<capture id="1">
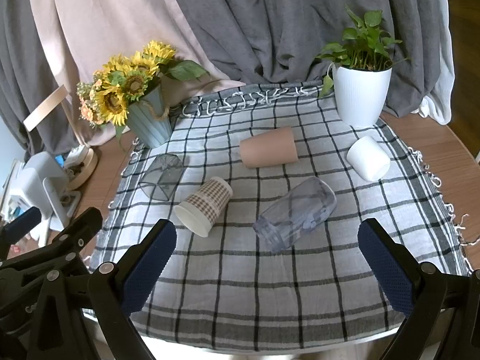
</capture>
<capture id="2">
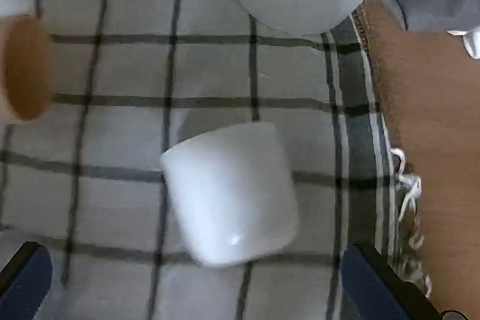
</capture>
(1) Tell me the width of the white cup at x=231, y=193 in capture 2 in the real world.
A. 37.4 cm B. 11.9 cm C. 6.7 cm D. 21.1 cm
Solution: C
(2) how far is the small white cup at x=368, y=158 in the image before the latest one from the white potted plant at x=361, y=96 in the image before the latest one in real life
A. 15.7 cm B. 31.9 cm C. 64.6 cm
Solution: A
